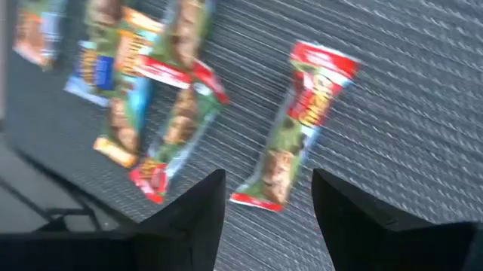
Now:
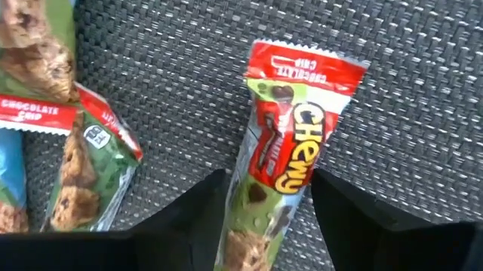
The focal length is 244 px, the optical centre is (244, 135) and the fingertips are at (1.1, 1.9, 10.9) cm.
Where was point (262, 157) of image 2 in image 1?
[294, 102]
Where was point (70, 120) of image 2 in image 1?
[187, 79]
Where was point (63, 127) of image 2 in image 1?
[183, 83]
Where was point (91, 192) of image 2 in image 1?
[192, 121]
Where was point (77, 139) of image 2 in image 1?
[190, 89]
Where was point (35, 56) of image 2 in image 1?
[182, 41]
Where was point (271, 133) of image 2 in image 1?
[300, 89]
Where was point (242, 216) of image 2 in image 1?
[277, 139]
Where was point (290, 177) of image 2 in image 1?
[308, 114]
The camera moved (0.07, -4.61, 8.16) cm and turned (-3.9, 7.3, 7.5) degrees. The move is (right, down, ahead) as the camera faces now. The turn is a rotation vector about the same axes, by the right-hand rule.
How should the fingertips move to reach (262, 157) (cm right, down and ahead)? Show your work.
Match in image 1: (294, 102)
Lens distortion: small
Without the rotation = (294, 102) rotated by (3.9, -7.3, -7.5) degrees = (257, 81)
Shift in y = 81 - 157 = -76 px
Pixels from centre = 81 - 135 = -54 px
Depth = (focal length * move down - pixels from centre * move ahead) / shift = (244 * (-4.61) - (-54) * 8.16) / (-76) = (-1124.84 - (-440.64)) / (-76) = -684.2 / (-76) = 9.0 cm
Right of the camera = (x - centre x) * depth / focal length = (262 - 244) * 9.0 / 244 = 0.7 cm
Down from the camera = (y - centre y) * depth / focal length = (157 - 135) * 9.0 / 244 = 0.8 cm
Offset = (right, down, depth) - fingertips = (0.7, 0.8, 9.0) - (1.1, 1.9, 10.9) = (-0.4, -1.1, -1.9) cm
Between the fingers? maybe
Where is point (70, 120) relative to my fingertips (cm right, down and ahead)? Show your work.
Match in image 1: (187, 79)
Lens distortion: small
Without the rotation = (187, 79) rotated by (3.9, -7.3, -7.5) degrees = (143, 69)
Shift in x = 143 - 70 = 73 px
Pixels from centre = 143 - 244 = -101 px
Depth = (focal length * move right - pixels from centre * move ahead) / shift = (244 * 0.07 - (-101) * 8.16) / 73 = (17.08 - (-824.16)) / 73 = 841.24 / 73 = 11.5 cm
Right of the camera = (x - centre x) * depth / focal length = (70 - 244) * 11.5 / 244 = -8.2 cm
Down from the camera = (y - centre y) * depth / focal length = (120 - 135) * 11.5 / 244 = -0.7 cm
Offset = (right, down, depth) - fingertips = (-8.2, -0.7, 11.5) - (1.1, 1.9, 10.9) = (-9.3, -2.6, 0.6) cm
Between the fingers? no
